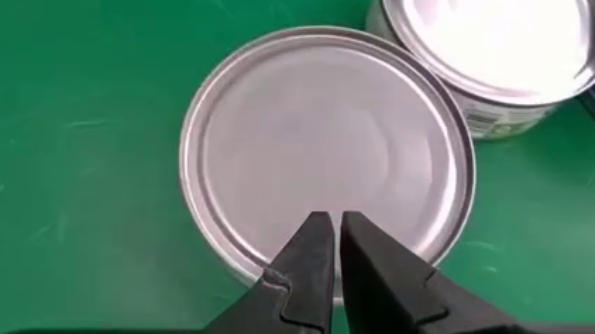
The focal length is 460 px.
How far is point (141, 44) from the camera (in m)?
0.18
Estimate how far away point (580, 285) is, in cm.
16.8
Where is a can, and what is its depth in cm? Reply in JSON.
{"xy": [492, 4], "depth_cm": 16.8}
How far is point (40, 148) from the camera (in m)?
0.17
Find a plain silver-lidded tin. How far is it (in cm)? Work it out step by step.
Location: (326, 124)
Opposite edges: (179, 163), (468, 136)
Size in the image = sqrt((468 - 179)^2 + (163 - 136)^2) = 290 px
Physical size: about 8.8 cm
Depth = focal length * physical size / size in the image = 460 * 8.8 / 290 = 14.0 cm
